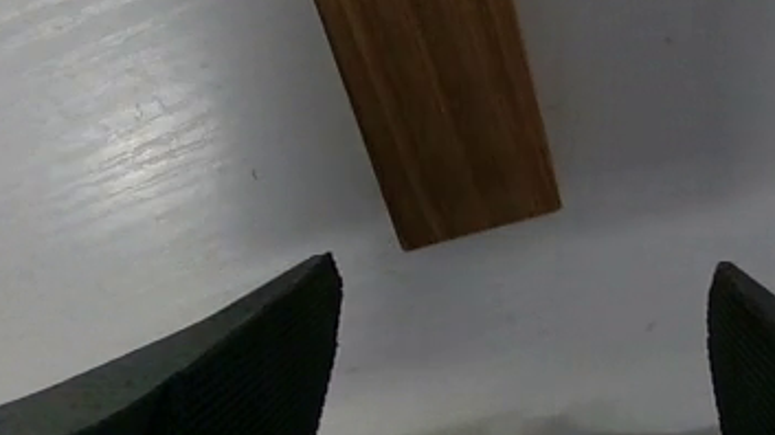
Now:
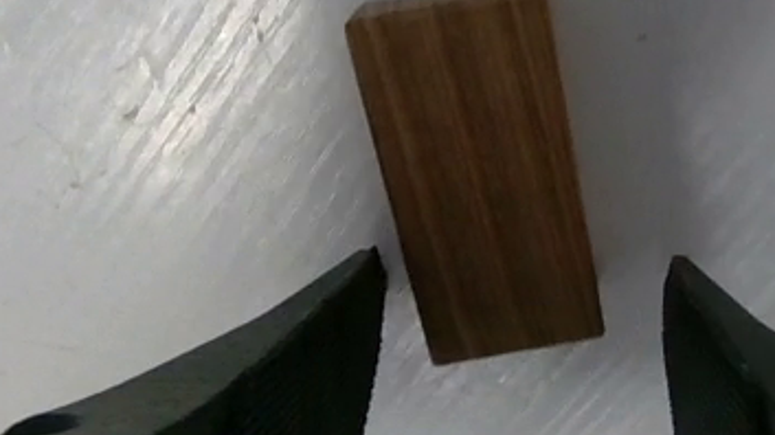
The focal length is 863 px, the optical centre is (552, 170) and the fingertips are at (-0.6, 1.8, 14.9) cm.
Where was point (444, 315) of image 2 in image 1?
[410, 204]
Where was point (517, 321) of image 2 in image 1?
[479, 202]
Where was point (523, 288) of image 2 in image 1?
[483, 170]
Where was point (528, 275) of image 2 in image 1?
[487, 157]
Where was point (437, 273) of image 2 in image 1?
[401, 166]
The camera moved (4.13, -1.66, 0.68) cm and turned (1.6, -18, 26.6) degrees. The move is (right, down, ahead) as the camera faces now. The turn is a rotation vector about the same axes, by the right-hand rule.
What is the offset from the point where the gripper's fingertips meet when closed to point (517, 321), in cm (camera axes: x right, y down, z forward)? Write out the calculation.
In image 1: (479, 202)
Lens distortion: small
With the camera's turn undone = (479, 202) rotated by (-1.6, 18, -26.6) degrees = (773, 193)
Shift in x = 773 − 517 = 256 px
Pixels from centre = 773 − 552 = 221 px
Depth = (focal length × move right − pixels from centre × move ahead) / shift = (863 × 4.13 − 221 × 0.68) / 256 = (3564.19 − 150.28) / 256 = 3413.91 / 256 = 13.3 cm
Right of the camera = (x − centre x) × depth / focal length = (517 − 552) × 13.3 / 863 = -0.5 cm
Down from the camera = (y − centre y) × depth / focal length = (321 − 170) × 13.3 / 863 = 2.3 cm
From the fingertips = (right, down, depth) − fingertips = (-0.5, 2.3, 13.3) − (-0.6, 1.8, 14.9) = (0.1, 0.5, -1.6) cm
If I closed now, would that point be between the fingertips? yes
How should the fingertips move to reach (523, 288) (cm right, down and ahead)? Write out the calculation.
In image 1: (483, 170)
Lens distortion: small
With the camera's turn undone = (483, 170) rotated by (-1.6, 18, -26.6) degrees = (761, 162)
Shift in x = 761 − 523 = 238 px
Pixels from centre = 761 − 552 = 209 px
Depth = (focal length × move right − pixels from centre × move ahead) / shift = (863 × 4.13 − 209 × 0.68) / 238 = (3564.19 − 142.12) / 238 = 3422.07 / 238 = 14.4 cm
Right of the camera = (x − centre x) × depth / focal length = (523 − 552) × 14.4 / 863 = -0.5 cm
Down from the camera = (y − centre y) × depth / focal length = (288 − 170) × 14.4 / 863 = 2.0 cm
From the fingertips = (right, down, depth) − fingertips = (-0.5, 2.0, 14.4) − (-0.6, 1.8, 14.9) = (0.1, 0.2, -0.5) cm
If I closed now, would that point be between the fingertips? yes
